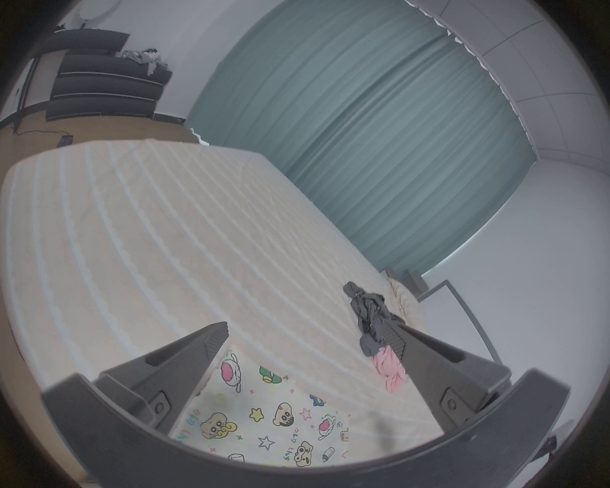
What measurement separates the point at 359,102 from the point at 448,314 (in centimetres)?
194.1

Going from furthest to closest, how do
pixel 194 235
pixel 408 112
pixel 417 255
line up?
pixel 417 255
pixel 408 112
pixel 194 235

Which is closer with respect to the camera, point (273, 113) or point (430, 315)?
point (430, 315)

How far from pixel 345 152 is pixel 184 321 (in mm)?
1547

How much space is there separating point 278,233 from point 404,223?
1.366m

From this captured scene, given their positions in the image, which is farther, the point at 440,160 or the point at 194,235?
the point at 440,160

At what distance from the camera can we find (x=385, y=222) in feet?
4.876

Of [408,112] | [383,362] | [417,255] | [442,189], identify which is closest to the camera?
[383,362]

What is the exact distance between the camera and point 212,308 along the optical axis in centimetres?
27.2

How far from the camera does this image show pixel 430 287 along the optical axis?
1.403 m

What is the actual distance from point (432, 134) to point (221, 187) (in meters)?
1.710

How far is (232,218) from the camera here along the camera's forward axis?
47.7 centimetres

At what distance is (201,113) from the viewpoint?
1407 millimetres

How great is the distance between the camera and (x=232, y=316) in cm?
28.9

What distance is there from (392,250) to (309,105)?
5.321 ft

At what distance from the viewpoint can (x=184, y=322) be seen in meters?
0.218

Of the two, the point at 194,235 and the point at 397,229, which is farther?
the point at 397,229

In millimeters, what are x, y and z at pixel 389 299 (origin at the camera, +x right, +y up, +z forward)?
(599, -388, 1045)

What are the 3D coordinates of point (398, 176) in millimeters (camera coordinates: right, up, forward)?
(847, 604, 1290)

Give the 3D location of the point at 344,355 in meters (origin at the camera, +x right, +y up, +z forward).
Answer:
(0.118, -0.324, 0.420)

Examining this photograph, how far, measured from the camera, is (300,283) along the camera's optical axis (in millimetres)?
510

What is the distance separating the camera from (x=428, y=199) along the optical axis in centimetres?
129.5

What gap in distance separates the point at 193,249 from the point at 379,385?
26.64 inches
